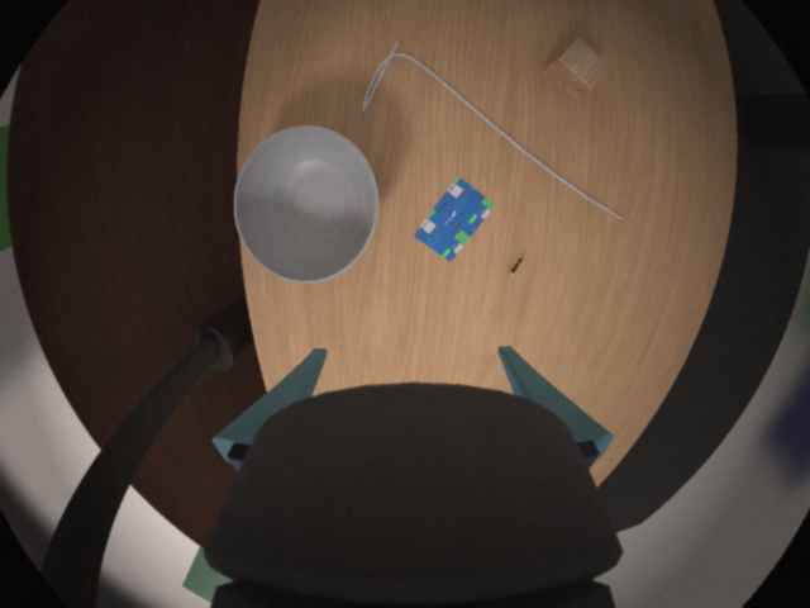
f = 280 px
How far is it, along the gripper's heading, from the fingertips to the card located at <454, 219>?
0.22 m
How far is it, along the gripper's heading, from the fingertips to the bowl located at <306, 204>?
0.23 m
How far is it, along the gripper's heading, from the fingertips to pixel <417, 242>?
0.22 m
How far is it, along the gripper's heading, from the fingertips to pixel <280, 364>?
0.23 m
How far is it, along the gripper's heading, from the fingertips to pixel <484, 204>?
0.22 m
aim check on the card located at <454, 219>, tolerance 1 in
no
